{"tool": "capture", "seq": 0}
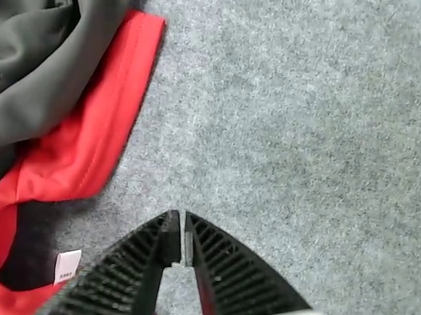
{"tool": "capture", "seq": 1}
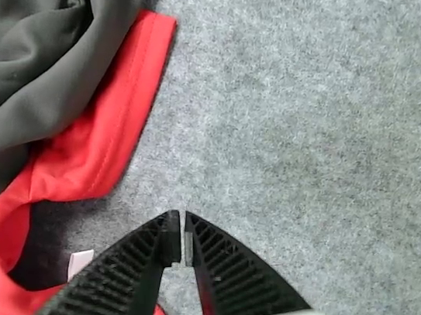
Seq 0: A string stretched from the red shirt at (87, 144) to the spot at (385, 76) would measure 158 mm.
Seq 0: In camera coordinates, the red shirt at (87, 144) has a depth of 172 mm.
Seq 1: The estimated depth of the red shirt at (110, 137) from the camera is 175 mm.
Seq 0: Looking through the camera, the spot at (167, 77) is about 188 mm away.
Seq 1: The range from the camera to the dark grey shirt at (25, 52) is 160 mm.
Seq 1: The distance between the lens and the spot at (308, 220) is 192 mm.
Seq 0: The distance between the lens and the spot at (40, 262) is 190 mm.
